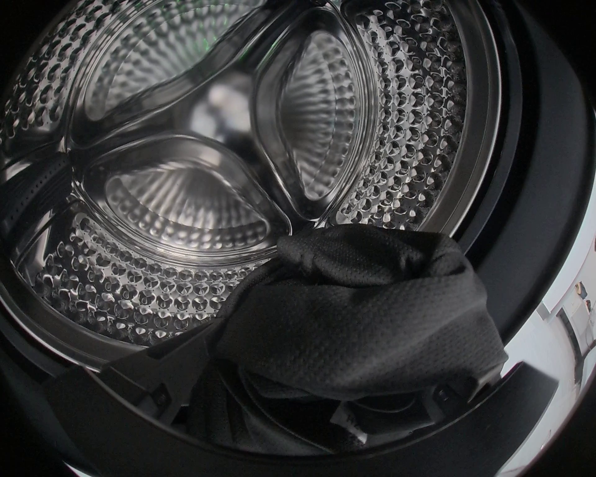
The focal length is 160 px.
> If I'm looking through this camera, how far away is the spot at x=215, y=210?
24.2 centimeters.
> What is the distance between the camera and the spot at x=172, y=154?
16.9 centimeters.
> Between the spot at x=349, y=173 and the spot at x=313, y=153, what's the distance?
8.5 centimeters.
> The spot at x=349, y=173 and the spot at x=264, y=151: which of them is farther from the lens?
The spot at x=349, y=173.
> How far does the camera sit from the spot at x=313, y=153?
25.6 centimeters.
